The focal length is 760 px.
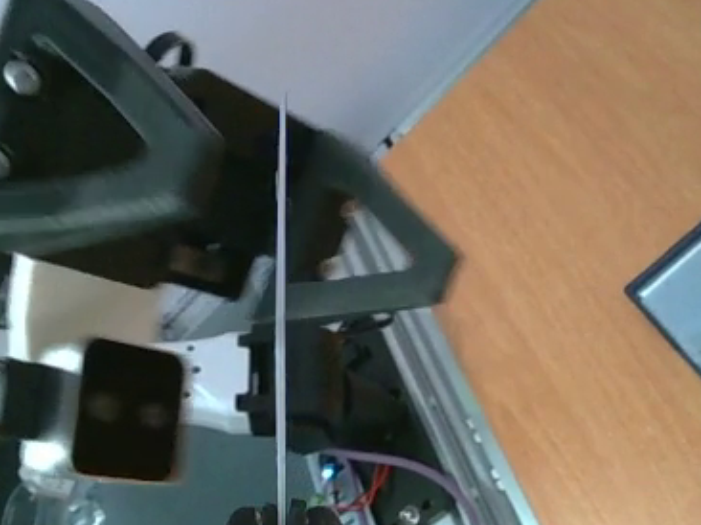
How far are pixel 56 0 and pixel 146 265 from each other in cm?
7.9

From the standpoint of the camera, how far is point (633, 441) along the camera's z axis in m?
0.492

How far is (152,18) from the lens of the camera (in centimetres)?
65.6

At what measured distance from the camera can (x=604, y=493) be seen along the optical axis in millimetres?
492

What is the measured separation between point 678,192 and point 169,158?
0.464m

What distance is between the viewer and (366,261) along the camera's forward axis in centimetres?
71.7

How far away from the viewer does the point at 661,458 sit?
0.476 metres

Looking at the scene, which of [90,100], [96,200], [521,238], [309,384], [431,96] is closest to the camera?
[96,200]

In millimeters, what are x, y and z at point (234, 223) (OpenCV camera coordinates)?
(-39, -13, 248)

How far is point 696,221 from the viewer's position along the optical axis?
515 mm

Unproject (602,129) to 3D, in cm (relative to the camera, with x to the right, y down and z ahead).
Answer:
(18.9, -10.0, 59.0)

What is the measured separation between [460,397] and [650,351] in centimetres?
14.8

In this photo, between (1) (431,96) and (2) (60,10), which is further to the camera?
(1) (431,96)

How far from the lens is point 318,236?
0.793ft

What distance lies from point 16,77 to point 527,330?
1.519ft

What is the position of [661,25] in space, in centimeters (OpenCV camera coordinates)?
(23.1, -17.7, 58.6)

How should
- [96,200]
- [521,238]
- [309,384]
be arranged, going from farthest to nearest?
[521,238], [309,384], [96,200]

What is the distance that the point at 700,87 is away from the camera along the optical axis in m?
0.548

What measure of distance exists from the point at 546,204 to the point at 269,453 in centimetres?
34.1

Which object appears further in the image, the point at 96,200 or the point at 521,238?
the point at 521,238

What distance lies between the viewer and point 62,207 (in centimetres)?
15.9

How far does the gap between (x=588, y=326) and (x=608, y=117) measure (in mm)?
164

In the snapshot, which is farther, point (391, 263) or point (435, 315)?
point (391, 263)
